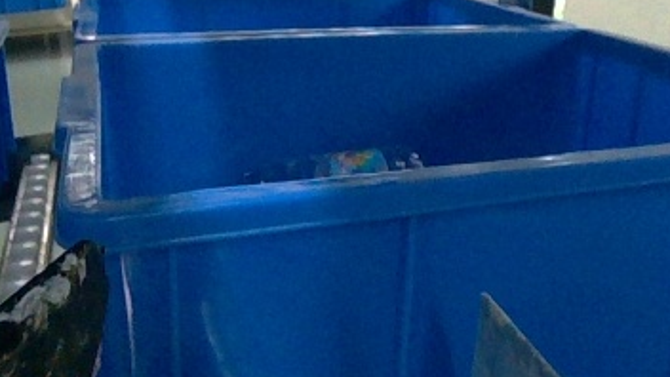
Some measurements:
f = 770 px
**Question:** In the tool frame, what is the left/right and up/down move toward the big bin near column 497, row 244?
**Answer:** right by 5.3cm; down by 16.6cm

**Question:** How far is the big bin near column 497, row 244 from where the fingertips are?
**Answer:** 25.5cm

